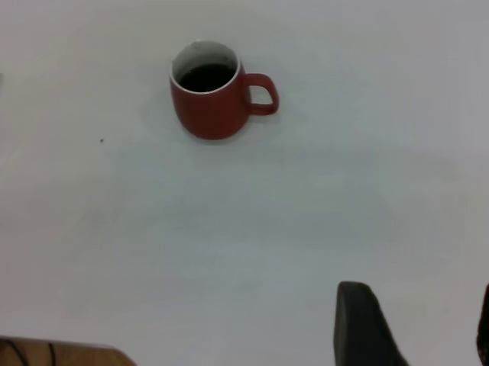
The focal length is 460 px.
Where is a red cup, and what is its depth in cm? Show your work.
Location: (215, 114)
Opposite edges: (195, 42), (240, 127)
Span in pixels = √((240 - 195)² + (127 - 42)²) = 96 px
Actual span ≈ 11.4 cm
Distance from the camera = focal length × actual span / span in pixels = 460 × 11.4 / 96 = 54.6 cm
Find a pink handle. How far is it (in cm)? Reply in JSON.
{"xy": [262, 80], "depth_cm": 54.8}
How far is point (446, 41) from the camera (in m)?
0.627
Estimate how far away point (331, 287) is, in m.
0.474
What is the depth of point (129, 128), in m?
0.583
